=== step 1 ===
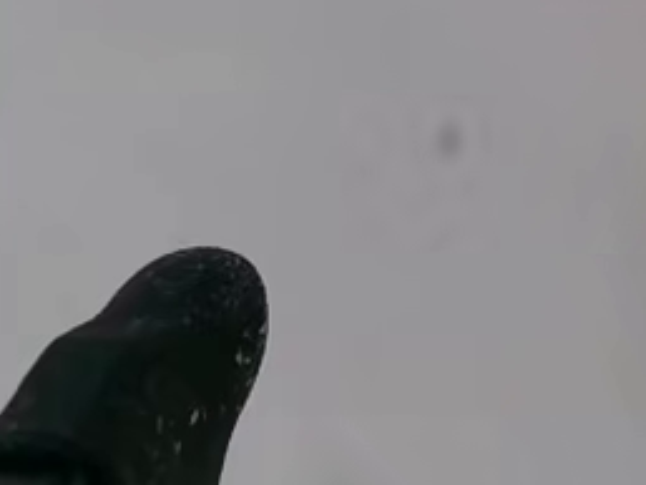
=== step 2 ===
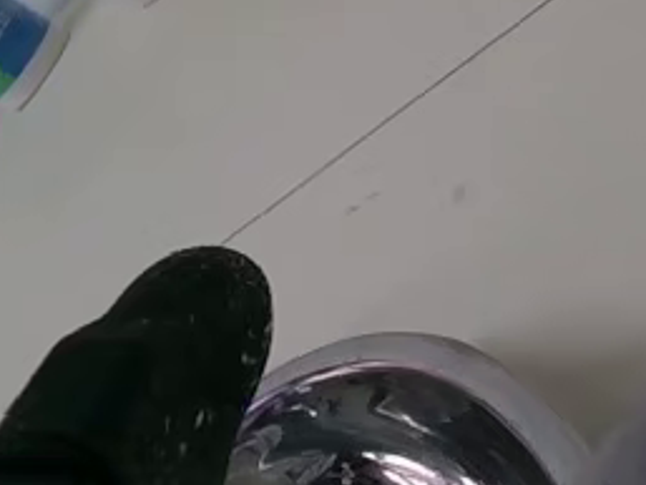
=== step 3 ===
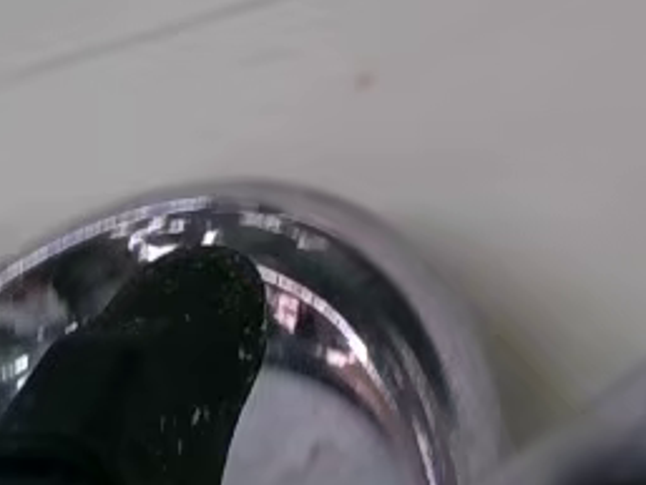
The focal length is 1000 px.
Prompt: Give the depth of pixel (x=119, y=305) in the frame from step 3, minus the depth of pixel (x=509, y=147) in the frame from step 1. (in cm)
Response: -14.7 cm

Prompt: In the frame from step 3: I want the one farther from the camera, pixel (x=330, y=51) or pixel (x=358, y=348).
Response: Pixel (x=330, y=51)

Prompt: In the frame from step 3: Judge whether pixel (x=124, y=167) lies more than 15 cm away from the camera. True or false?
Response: True

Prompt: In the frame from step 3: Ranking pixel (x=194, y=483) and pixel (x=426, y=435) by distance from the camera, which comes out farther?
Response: Pixel (x=426, y=435)

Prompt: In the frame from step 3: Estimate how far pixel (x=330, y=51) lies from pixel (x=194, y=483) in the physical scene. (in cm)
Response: 16.9 cm

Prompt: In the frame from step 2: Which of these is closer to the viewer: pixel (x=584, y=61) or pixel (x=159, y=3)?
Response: Pixel (x=584, y=61)

